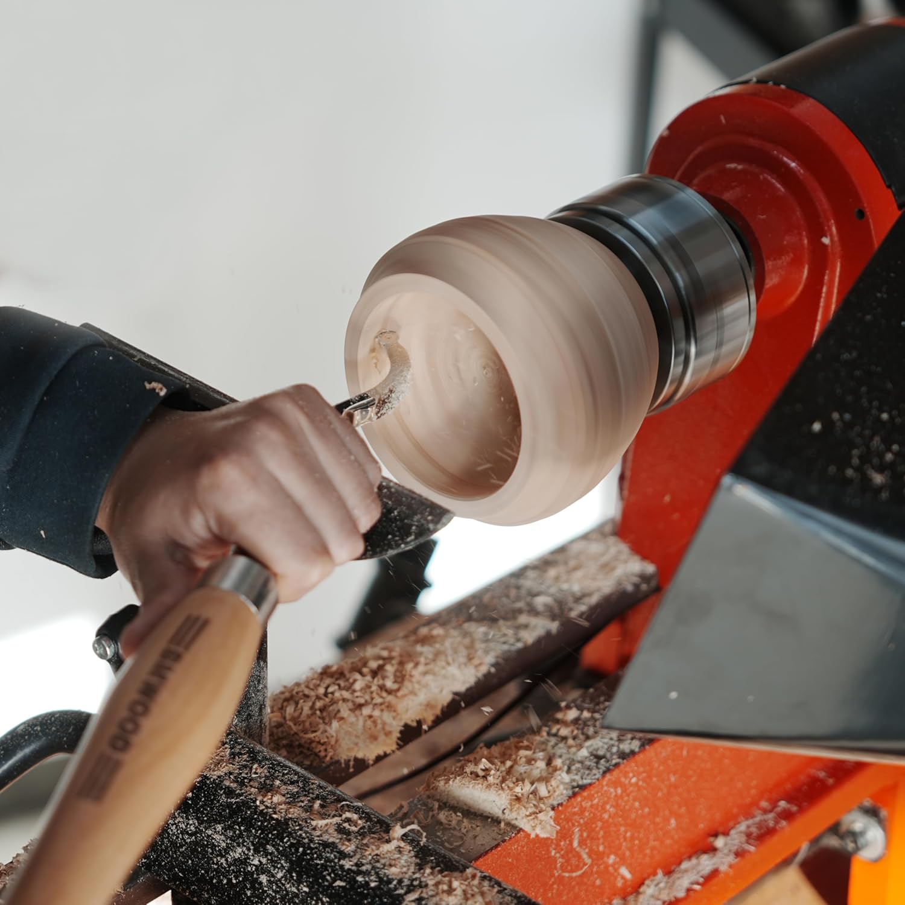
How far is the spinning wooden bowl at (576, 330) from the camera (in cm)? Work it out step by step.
Edge pixels: (345, 335), (753, 335)
Actual span ≈ 19.0 cm
Span in the image = 753 − 345 = 408 px
Focal length ≈ 2640 px
Depth = focal length × actual span / span in the image = 2640 × 19.0 / 408 = 122.9 cm
